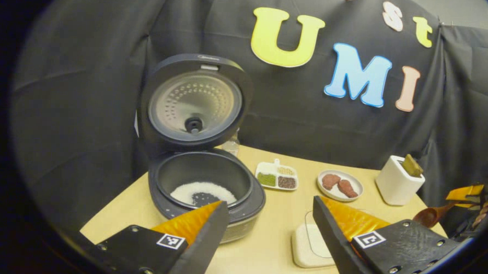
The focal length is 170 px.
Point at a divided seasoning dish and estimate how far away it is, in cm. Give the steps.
Location: (276, 176)
Endpoints: (255, 171), (297, 177)
Span in pixels = √((297 - 255)² + (177 - 171)²) = 42 px
Physical span ≈ 16.9 cm
Depth = focal length · physical span / span in pixels = 170 · 16.9 / 42 = 68.4 cm
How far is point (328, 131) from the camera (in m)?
0.887
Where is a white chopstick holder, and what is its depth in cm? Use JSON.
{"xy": [399, 181], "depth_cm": 51.9}
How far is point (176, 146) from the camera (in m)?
0.380
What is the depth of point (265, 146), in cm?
90.8
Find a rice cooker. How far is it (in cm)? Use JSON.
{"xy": [204, 189], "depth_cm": 41.3}
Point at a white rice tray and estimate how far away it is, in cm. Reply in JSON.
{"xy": [309, 246], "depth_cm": 27.7}
